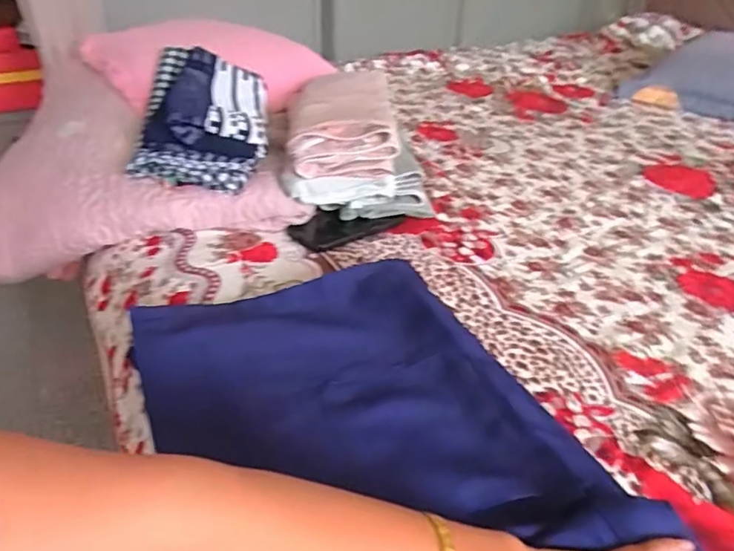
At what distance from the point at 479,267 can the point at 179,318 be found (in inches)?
14.27

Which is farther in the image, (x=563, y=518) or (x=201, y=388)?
(x=201, y=388)

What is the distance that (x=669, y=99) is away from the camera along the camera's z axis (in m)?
1.194

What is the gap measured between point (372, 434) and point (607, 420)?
218mm

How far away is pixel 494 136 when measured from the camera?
102.8 cm

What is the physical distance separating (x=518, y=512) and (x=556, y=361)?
0.194 metres

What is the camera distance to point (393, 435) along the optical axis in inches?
16.76

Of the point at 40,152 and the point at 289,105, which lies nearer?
the point at 40,152

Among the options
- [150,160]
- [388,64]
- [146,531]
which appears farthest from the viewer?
[388,64]

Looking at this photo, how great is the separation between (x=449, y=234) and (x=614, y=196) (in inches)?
12.34

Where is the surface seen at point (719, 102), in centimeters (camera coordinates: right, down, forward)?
(77.2, -37.8, 114.7)

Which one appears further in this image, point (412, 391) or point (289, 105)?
point (289, 105)

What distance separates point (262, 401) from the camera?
1.450 feet

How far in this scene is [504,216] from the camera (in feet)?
2.537

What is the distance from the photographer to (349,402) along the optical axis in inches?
17.78

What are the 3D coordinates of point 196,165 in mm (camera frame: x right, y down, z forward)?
(-214, -137, 655)

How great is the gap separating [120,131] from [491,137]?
0.659 m

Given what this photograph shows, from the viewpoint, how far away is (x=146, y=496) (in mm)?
215

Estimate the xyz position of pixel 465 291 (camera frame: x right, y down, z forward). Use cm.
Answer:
(11.6, 1.9, 61.6)

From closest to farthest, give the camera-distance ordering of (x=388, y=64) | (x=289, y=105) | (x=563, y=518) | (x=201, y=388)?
(x=563, y=518) < (x=201, y=388) < (x=289, y=105) < (x=388, y=64)

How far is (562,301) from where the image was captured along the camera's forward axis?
0.613 m

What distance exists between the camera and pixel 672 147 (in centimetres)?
100.8

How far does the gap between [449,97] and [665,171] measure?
0.482 meters
